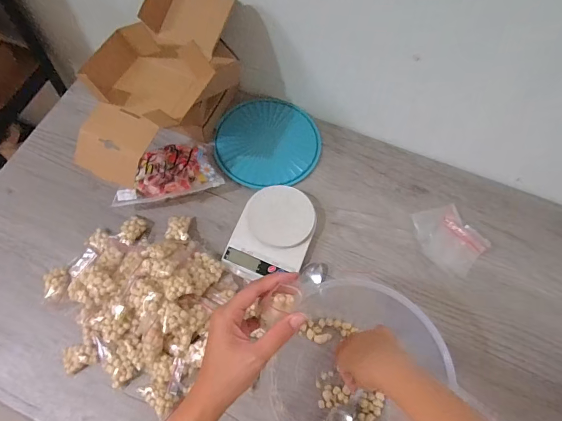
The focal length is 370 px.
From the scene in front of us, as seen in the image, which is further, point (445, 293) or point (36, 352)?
point (445, 293)

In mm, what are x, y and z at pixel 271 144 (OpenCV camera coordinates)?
(-18, -127, 719)

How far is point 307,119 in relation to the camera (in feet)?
2.48

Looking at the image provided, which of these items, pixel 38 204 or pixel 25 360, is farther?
pixel 38 204

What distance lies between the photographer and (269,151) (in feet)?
2.35

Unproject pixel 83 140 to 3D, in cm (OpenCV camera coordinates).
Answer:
(-28.8, -10.3, 52.7)

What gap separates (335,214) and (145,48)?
423 millimetres

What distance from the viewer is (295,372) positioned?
0.58 metres

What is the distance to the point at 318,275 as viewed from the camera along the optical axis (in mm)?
622

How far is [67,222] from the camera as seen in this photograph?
662 millimetres

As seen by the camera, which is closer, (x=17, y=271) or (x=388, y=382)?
(x=388, y=382)

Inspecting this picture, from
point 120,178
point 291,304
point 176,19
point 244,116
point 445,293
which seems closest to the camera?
point 291,304

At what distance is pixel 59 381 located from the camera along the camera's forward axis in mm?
549

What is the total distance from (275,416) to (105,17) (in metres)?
0.82

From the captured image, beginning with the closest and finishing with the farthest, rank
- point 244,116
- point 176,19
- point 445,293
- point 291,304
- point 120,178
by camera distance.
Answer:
1. point 291,304
2. point 120,178
3. point 176,19
4. point 445,293
5. point 244,116

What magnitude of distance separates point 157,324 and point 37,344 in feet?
0.73

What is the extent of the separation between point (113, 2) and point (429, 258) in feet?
2.54

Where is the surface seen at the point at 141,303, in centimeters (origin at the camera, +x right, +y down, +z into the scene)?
(-20.4, 13.6, 53.5)

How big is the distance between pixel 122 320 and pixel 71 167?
0.31 meters

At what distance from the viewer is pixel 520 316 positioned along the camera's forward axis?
654mm

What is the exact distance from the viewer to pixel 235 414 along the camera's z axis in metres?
0.56

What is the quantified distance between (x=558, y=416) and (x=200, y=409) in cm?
61.3

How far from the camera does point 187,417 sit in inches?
12.83
